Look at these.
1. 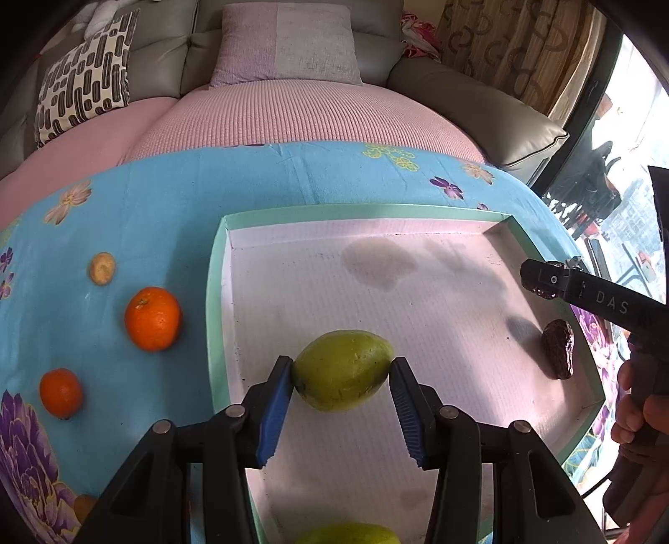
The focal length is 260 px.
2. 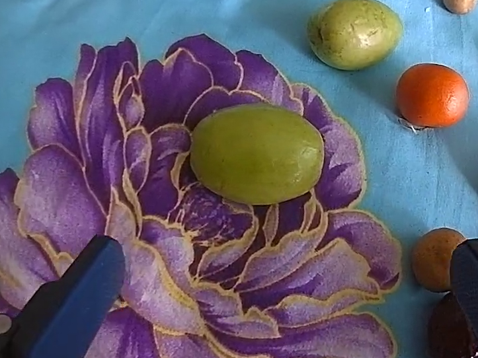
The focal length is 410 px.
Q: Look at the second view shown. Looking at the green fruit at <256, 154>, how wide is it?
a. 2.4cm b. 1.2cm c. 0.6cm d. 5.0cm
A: d.
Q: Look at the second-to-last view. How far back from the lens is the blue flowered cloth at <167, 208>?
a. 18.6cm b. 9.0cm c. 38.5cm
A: a.
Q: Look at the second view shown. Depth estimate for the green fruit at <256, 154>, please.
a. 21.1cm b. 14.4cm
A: b.
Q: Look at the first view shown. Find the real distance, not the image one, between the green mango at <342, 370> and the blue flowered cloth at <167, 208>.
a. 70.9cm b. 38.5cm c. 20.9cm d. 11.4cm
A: c.
